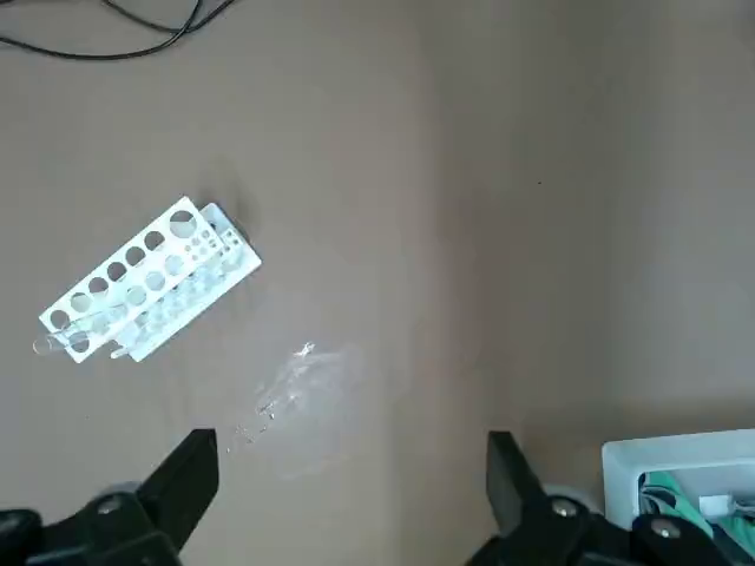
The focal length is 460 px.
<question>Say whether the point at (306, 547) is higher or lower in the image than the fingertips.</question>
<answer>lower</answer>
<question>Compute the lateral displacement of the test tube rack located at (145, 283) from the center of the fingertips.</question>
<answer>10 inches left</answer>
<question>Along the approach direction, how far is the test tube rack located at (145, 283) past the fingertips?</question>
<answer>14 inches</answer>
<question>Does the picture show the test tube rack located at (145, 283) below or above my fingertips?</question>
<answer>above</answer>
